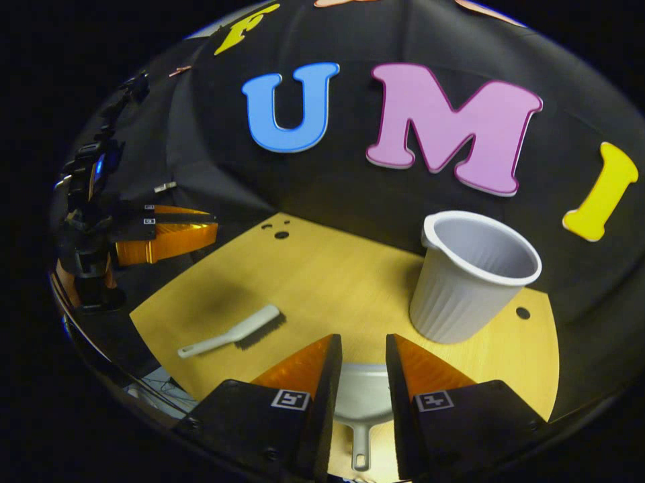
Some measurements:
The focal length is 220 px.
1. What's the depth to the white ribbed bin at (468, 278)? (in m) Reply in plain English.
In camera coordinates, the white ribbed bin at (468, 278) has a depth of 0.229m.
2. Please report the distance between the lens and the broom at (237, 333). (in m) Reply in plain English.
The distance between the lens and the broom at (237, 333) is 0.333m.
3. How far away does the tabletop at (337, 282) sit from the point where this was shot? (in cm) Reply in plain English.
In camera coordinates, the tabletop at (337, 282) has a depth of 52.2cm.
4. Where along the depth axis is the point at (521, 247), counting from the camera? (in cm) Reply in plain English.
The depth of the point at (521, 247) is 28.5cm.
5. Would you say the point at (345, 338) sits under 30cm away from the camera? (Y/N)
N
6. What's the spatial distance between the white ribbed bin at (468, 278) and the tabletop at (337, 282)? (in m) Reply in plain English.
The distance from the white ribbed bin at (468, 278) to the tabletop at (337, 282) is 0.335m.
